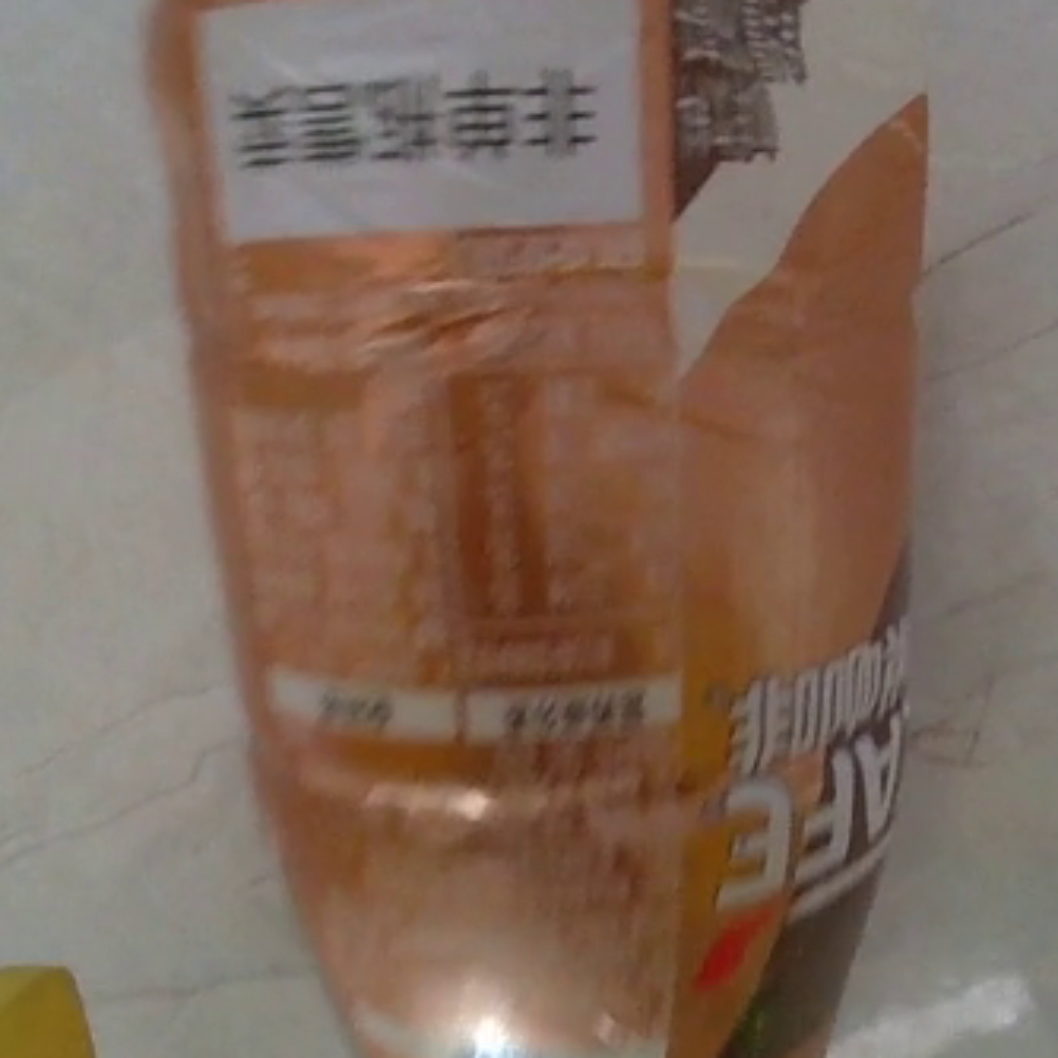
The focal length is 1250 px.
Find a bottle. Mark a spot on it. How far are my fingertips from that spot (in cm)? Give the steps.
Where the fingertips would meet: at (578, 1028), depth ≈ 9.3 cm
Bottle: at (543, 118), depth ≈ 7.4 cm
Forward = object depth - fingertip depth = 7.4 - 9.3 = -1.9 cm
Right of the fingertips ≈ -0.2 cm
Down from the fingertips ≈ -6.1 cm
Total distance = √(forward² + right² + down²) = √((-1.9)² + (-0.2)² + (-6.1)²) = 6.4 cm
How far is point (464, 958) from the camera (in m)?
0.093
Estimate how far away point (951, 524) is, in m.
0.133
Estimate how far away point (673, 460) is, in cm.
8.1
